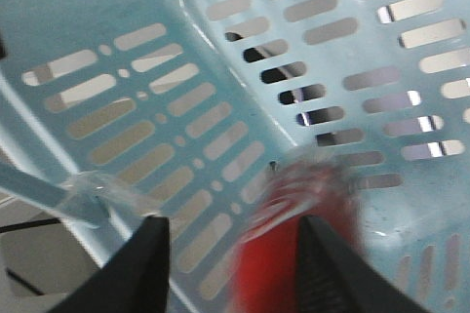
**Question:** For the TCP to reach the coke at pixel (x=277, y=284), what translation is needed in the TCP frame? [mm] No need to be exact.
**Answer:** right 14; down 31; forward 28

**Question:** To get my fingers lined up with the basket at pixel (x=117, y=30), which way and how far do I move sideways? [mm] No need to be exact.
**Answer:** left 74

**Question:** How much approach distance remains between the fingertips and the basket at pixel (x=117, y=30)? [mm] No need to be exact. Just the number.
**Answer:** 216

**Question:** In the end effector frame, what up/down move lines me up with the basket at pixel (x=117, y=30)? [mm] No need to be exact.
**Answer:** up 21

